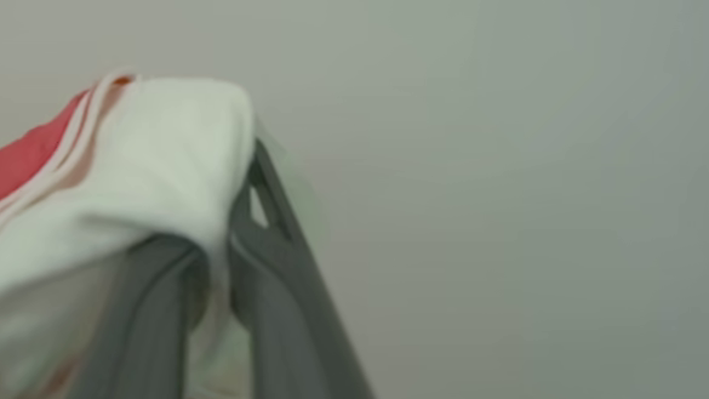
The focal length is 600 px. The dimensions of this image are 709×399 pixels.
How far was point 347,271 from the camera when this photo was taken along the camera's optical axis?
12.96 inches

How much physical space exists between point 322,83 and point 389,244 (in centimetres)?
9.1

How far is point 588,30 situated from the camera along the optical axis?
28.2 centimetres

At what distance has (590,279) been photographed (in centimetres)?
33.1

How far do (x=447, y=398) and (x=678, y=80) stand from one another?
0.650 feet

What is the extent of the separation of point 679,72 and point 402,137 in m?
0.121

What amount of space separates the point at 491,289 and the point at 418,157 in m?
0.081

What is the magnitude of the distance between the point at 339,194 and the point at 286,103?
5.5 cm

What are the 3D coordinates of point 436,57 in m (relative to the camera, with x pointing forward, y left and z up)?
(0.285, -0.038, 0.067)

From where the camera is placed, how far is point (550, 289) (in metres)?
0.333

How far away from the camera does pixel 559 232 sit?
0.320 m

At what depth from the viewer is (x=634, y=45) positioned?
285 millimetres

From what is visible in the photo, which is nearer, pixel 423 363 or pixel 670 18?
pixel 670 18

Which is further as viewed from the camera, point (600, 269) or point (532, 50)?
point (600, 269)

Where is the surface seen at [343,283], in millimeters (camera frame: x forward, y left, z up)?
(332, 7, -44)

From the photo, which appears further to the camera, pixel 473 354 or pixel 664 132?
pixel 473 354

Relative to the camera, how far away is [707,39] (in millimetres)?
284

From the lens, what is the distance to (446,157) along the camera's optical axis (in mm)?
304

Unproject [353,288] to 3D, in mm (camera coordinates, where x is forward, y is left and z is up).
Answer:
(333, 2, -46)

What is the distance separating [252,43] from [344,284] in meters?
0.138

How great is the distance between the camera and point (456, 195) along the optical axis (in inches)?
12.29
